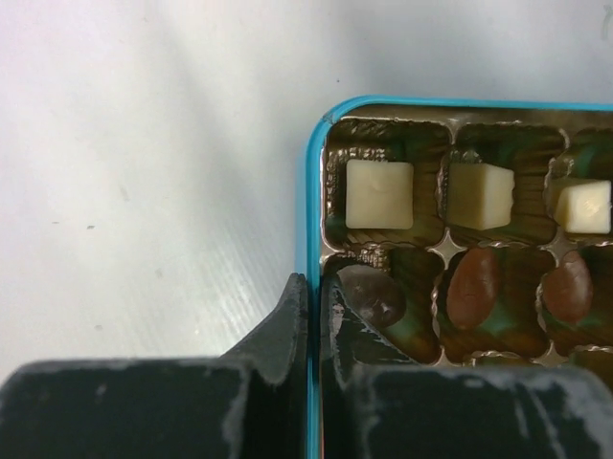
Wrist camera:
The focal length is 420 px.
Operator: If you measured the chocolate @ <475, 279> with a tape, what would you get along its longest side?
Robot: I make the chocolate @ <475, 279> about 3.5 cm.
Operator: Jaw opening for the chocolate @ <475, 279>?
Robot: Looks like 2.0 cm.
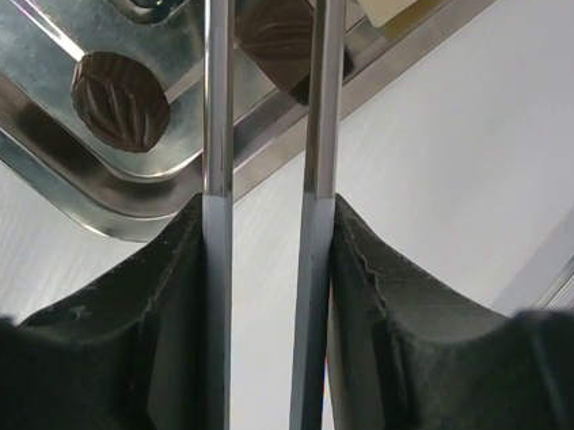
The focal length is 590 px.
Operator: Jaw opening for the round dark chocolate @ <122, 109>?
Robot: Looks like 3.5 cm.
